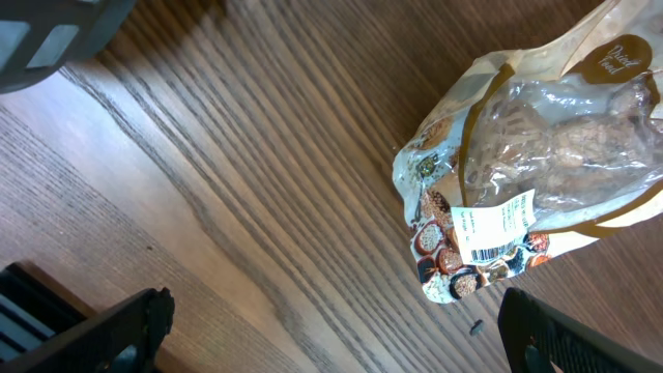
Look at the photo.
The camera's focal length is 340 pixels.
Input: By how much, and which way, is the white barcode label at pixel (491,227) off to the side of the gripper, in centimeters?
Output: 7.9 to the right
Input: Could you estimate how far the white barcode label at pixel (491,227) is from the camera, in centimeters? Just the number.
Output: 16.6
